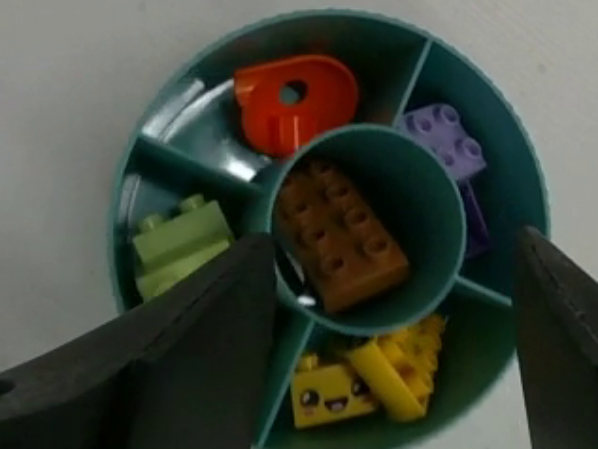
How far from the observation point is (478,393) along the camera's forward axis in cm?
25.3

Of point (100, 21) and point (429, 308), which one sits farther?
point (100, 21)

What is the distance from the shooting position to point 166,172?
11.02 inches

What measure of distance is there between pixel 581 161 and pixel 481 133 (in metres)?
0.113

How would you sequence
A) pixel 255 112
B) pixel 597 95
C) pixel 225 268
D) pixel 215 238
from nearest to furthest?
pixel 225 268 → pixel 215 238 → pixel 255 112 → pixel 597 95

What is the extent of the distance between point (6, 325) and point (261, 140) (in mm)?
124

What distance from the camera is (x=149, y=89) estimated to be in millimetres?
329

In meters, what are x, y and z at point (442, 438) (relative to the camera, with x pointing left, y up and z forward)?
(-0.066, -0.098, 0.347)

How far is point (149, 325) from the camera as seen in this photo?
0.335 ft

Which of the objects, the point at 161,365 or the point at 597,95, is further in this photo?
the point at 597,95

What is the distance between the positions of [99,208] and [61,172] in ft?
0.068

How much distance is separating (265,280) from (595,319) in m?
0.066

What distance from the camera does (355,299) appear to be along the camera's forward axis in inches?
9.83

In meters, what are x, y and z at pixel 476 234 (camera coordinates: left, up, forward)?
(-0.072, -0.004, 0.300)

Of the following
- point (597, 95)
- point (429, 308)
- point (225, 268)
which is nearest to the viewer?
point (225, 268)

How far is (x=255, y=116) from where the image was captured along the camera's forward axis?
0.290 metres

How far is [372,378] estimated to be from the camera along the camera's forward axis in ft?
0.857

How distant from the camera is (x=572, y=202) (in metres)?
0.363

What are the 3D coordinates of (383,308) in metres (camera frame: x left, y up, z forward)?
(-0.028, -0.027, 0.243)

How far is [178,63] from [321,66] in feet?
0.255

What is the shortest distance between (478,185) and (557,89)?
103mm

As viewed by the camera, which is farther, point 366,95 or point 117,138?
point 117,138

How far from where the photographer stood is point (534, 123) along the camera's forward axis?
361 millimetres
